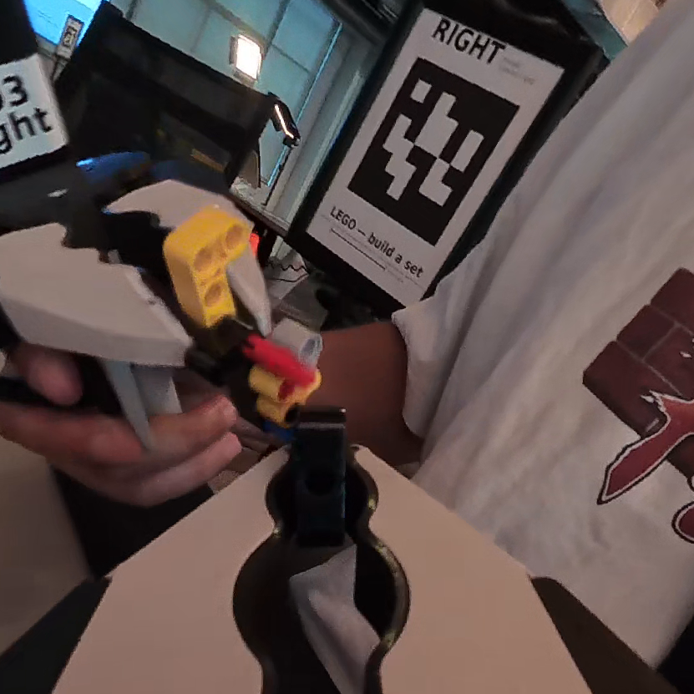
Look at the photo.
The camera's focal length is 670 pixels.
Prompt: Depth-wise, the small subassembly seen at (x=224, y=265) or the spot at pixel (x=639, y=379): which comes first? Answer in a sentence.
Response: The small subassembly seen at (x=224, y=265) is nearer the lens.

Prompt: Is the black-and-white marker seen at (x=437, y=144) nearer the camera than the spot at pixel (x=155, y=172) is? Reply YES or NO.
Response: NO.

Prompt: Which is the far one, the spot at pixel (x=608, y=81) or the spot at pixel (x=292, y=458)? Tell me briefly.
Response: The spot at pixel (x=608, y=81).

